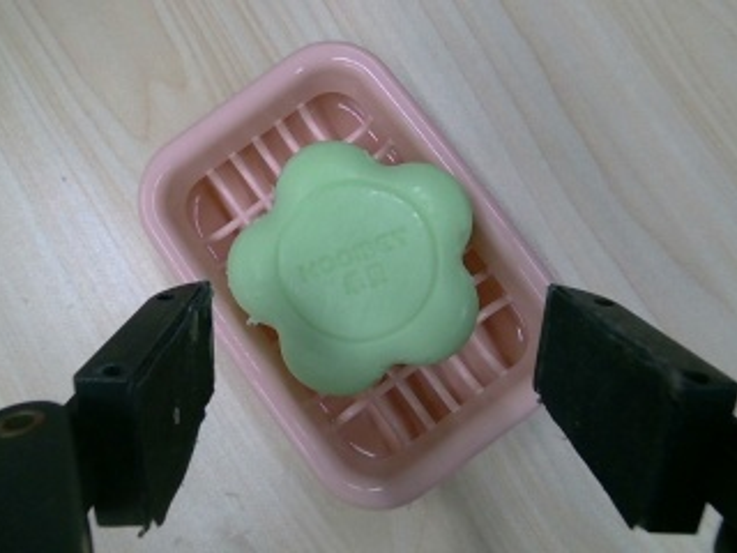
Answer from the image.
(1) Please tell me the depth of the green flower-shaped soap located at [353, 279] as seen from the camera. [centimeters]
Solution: 12.0 cm
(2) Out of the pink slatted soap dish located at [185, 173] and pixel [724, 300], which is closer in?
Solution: the pink slatted soap dish located at [185, 173]
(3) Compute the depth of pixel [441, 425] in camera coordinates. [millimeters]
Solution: 147 mm
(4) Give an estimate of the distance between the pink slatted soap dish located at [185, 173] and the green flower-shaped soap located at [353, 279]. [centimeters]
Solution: 6.3 cm
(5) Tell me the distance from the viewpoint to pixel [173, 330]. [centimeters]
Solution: 7.7 cm
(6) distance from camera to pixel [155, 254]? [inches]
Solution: 6.7 in
